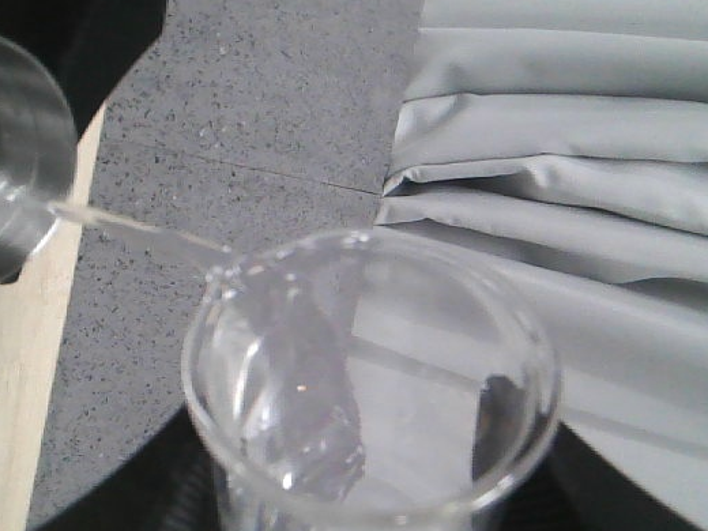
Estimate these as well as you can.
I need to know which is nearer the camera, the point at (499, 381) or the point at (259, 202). point at (499, 381)
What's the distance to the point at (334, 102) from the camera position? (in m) 0.478
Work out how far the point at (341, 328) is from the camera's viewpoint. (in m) 0.114
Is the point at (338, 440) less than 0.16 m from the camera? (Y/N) Y
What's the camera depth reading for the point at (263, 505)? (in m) 0.114
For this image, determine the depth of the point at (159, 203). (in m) 0.354
